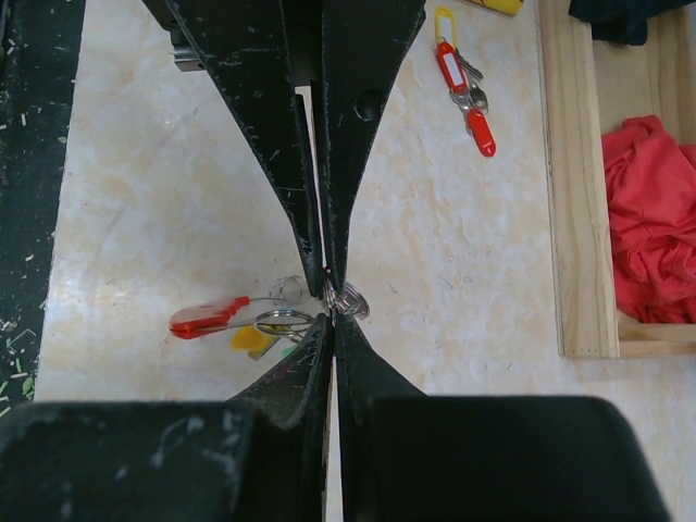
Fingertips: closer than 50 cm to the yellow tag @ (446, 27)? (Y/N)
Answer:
Y.
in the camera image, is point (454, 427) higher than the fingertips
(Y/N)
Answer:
N.
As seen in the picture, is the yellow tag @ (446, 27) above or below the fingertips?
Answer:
Above.
